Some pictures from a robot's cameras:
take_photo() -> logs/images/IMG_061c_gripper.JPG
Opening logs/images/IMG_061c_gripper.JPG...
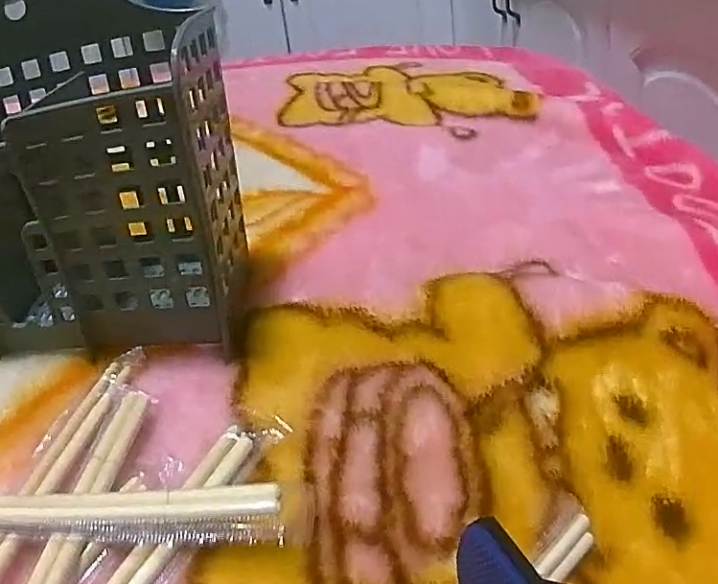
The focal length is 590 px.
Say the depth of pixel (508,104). Pixel (508,104) sits about 0.435 meters away.
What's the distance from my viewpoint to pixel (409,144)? Maybe 0.383 meters.
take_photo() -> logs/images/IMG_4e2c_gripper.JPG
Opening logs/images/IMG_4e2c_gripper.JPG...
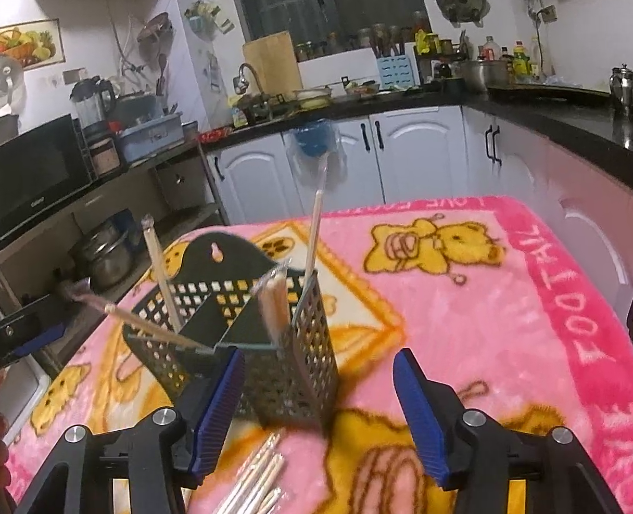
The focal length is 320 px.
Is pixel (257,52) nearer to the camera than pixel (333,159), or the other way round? That's pixel (333,159).
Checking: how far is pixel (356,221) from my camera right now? About 0.603 meters from the camera.
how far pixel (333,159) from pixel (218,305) Approximately 1.242 meters.
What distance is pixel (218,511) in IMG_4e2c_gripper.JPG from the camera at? Roughly 0.188 meters.
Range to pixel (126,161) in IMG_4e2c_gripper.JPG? 1.113 meters.
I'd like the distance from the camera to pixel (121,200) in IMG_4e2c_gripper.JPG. 1.407 meters, roughly.
